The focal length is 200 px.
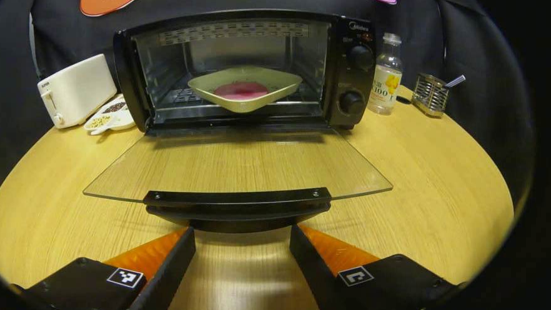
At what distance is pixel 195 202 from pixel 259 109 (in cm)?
18.0

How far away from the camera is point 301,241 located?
0.420 feet

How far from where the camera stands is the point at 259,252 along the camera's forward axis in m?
0.15

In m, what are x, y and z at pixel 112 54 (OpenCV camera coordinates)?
(-0.501, -0.363, 0.391)

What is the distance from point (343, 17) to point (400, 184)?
0.24m

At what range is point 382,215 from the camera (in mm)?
184

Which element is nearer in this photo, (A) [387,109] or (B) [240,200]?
(B) [240,200]

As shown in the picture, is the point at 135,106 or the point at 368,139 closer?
the point at 135,106

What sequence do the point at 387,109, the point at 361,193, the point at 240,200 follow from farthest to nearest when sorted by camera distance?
the point at 387,109
the point at 361,193
the point at 240,200

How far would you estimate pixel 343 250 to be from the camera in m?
0.11

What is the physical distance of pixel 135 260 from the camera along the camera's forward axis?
3.04 inches

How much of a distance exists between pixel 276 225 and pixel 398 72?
0.37 m

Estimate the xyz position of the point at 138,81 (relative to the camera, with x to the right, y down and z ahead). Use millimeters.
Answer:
(-181, -113, 205)

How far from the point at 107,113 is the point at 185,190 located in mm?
315

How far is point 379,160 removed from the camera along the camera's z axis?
254 mm

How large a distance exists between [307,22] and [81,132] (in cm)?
49.7

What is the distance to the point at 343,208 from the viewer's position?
19.5 centimetres

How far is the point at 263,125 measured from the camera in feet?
0.86

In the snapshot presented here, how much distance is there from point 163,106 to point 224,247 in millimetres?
246

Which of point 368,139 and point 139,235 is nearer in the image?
point 139,235

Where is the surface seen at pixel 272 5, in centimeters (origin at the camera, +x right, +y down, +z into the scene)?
(1.6, -50.1, 43.5)

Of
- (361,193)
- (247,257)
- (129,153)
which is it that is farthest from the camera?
(129,153)

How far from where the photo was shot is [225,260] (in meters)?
0.14
